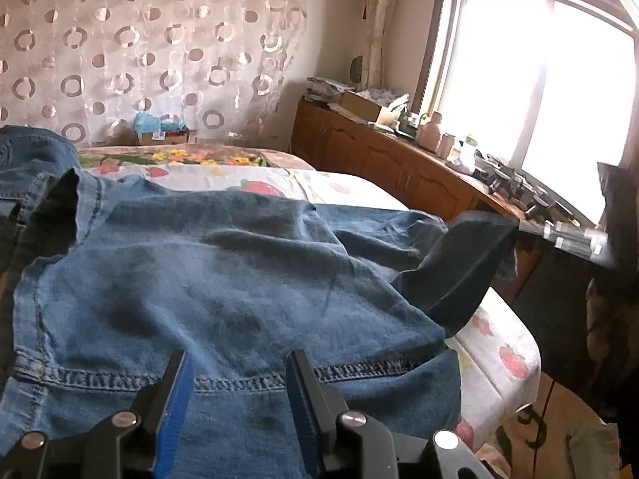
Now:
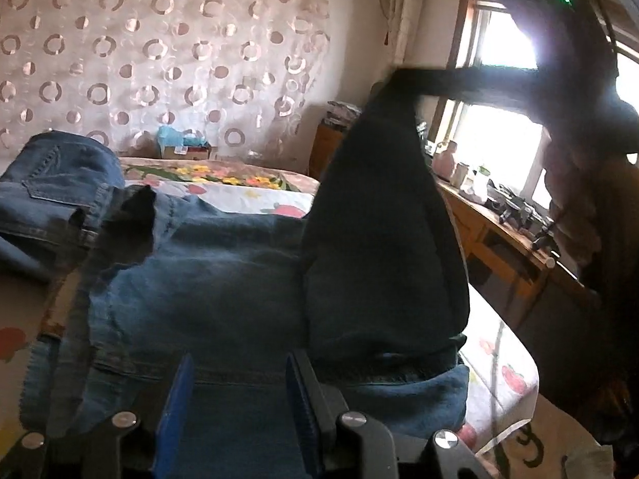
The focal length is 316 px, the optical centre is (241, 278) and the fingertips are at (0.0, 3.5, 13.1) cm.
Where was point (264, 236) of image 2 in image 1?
[221, 214]
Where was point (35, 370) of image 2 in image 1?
out of view
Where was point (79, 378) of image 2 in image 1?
[2, 389]
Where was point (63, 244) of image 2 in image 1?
[1, 242]
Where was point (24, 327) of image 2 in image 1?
out of view
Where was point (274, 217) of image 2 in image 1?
[233, 193]
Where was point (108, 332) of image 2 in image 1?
[35, 335]
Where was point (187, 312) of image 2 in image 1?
[125, 307]
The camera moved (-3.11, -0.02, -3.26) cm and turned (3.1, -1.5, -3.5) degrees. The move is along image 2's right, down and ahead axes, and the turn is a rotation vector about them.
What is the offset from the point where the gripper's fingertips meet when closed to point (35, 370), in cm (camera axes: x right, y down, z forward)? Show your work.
In image 1: out of view, so can't triangulate
Depth ≈ 14.6 cm
Right of the camera ≈ -11.7 cm
Down from the camera ≈ 5.2 cm
Offset = (right, down, depth) − fingertips = (-11.7, 5.2, 14.6) − (0.0, 3.5, 13.1) = (-11.7, 1.7, 1.5) cm
Between the fingers? no
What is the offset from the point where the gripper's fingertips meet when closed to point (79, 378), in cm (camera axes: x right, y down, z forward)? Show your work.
In image 1: (2, 389)
Lens distortion: too large to triangulate
Depth ≈ 14.7 cm
Right of the camera ≈ -8.7 cm
Down from the camera ≈ 5.4 cm
Offset = (right, down, depth) − fingertips = (-8.7, 5.4, 14.7) − (0.0, 3.5, 13.1) = (-8.7, 1.9, 1.6) cm
Between the fingers? no
